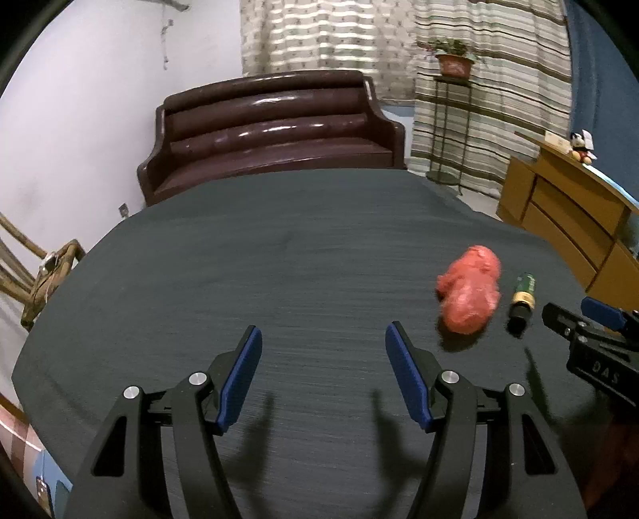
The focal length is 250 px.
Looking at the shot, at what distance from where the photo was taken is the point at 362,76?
1.563m

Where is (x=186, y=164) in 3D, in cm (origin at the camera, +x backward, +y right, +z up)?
(-158.2, -107.9, 82.5)

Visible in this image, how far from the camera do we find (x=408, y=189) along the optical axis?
0.407 m

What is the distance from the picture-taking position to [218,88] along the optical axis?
54.78 inches

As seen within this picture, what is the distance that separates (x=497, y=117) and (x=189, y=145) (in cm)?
239.6

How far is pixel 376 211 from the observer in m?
0.330

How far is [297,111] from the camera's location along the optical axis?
65.37 inches

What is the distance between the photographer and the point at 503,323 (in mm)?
169

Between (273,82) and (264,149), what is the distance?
1.996ft

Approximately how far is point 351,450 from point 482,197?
212.3cm

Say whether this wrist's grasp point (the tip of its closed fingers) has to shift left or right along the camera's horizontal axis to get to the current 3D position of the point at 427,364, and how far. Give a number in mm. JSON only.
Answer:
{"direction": "right", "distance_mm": 38}

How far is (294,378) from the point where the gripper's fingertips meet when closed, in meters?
0.046

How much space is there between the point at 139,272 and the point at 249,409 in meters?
0.230

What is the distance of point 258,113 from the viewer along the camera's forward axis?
159.7 cm

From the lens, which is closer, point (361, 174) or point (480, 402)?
point (480, 402)

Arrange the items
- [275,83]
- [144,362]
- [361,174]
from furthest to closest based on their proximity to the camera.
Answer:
[275,83] > [361,174] > [144,362]

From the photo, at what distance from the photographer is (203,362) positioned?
6.20 inches

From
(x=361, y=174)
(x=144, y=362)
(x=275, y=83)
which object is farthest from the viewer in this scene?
(x=275, y=83)

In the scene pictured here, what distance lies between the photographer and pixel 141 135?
1315 millimetres

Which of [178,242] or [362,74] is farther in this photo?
[362,74]

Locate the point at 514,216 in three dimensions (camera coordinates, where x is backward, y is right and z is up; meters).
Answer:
(-1.232, 1.244, 0.345)

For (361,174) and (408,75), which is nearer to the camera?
(361,174)

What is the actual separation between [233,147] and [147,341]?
184.4 cm

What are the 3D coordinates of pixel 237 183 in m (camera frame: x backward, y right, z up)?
(-0.458, -0.176, 0.175)

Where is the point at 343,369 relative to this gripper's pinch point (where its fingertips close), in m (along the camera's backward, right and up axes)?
(-0.024, 0.013, -0.032)

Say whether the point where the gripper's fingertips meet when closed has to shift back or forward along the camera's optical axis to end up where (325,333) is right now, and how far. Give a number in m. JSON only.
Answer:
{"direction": "forward", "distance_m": 0.047}

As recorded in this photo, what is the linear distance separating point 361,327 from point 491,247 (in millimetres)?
204
